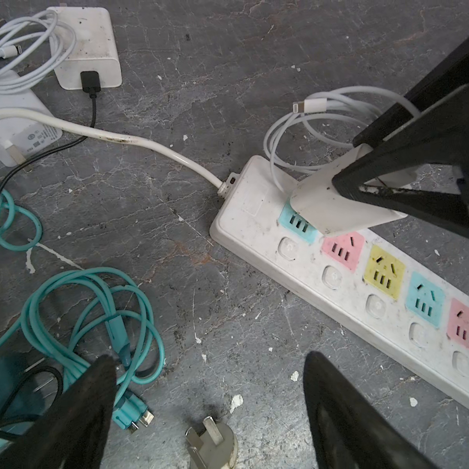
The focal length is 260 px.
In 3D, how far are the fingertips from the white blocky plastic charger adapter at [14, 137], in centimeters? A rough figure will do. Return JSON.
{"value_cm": 21}
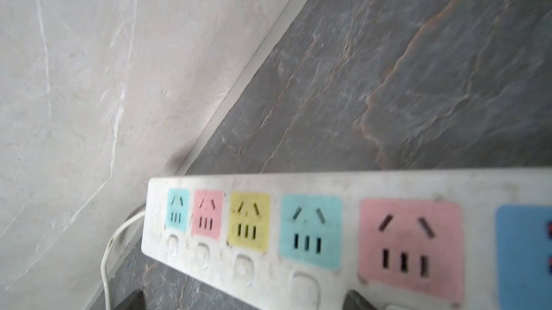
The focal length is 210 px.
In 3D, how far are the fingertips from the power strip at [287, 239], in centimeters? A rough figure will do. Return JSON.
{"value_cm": 4}
